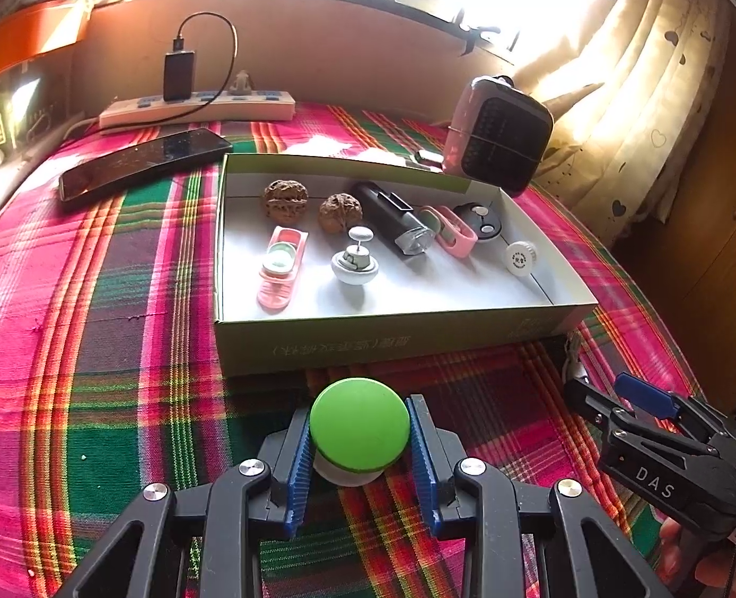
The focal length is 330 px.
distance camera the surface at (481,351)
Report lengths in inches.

Around 7.0 inches.

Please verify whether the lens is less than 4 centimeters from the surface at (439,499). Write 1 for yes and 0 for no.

0

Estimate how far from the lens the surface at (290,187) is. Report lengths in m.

Around 0.187 meters.

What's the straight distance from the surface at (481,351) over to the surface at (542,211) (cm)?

Around 32.1 centimeters.

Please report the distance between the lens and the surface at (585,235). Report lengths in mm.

Around 409 millimeters.

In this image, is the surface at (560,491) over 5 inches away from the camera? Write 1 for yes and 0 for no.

0

